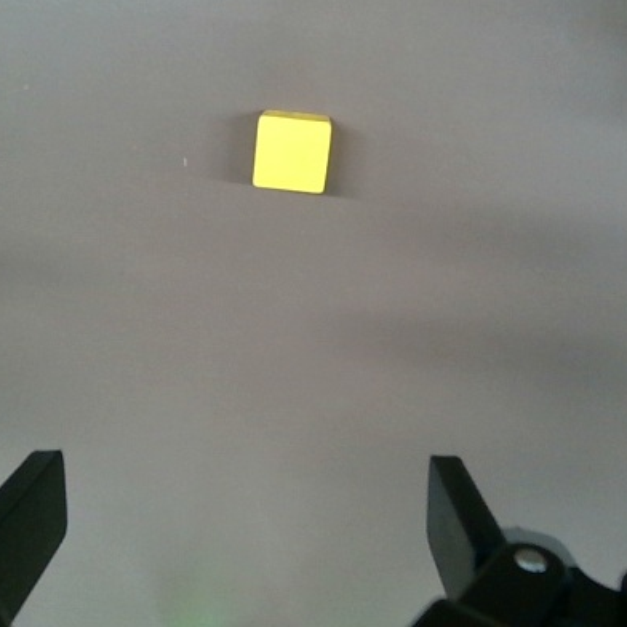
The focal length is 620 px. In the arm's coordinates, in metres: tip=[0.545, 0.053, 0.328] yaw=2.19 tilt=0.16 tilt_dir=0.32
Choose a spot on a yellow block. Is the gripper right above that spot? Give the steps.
Yellow block: pixel (291, 155)
Spot straight below the gripper: (294, 209)
Gap right in the picture ≈ 0.000 m
Gap up in the picture ≈ 0.048 m
Picture right, in the arm's axes = (cos(yaw), sin(yaw)) = (cos(2.19), sin(2.19)) = (-0.580, 0.814)
Picture up, in the arm's axes = (-sin(yaw), cos(yaw)) = (-0.814, -0.580)
Move = gap right · picture right + gap up · picture up = 0.000 · (-0.580, 0.814) + 0.048 · (-0.814, -0.580) = (-0.039, -0.028) m
Goal = tip + move = (0.545, 0.053) + (-0.039, -0.028) = (0.506, 0.025) m
Length of the move = √((-0.039)² + (-0.028)²) = 0.048 m
Lined up (within 0.02 m)? 0.048 ≥ 0.02, so no
